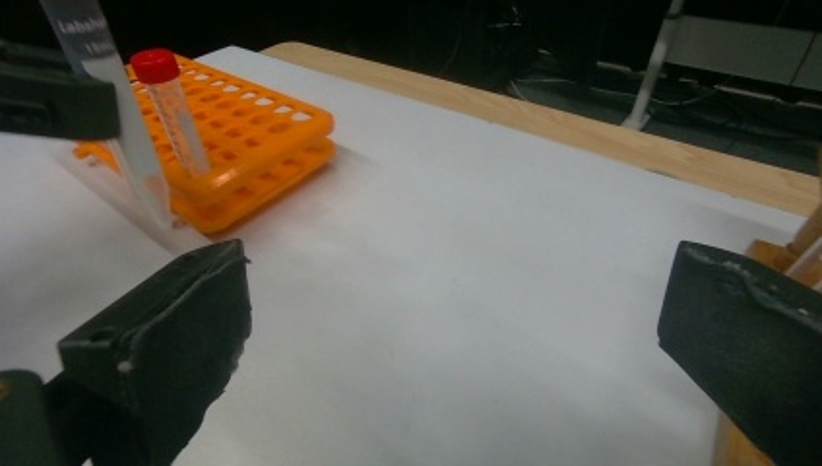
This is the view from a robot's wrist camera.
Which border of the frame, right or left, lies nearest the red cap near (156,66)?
Left.
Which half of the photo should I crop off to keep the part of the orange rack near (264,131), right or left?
Right.
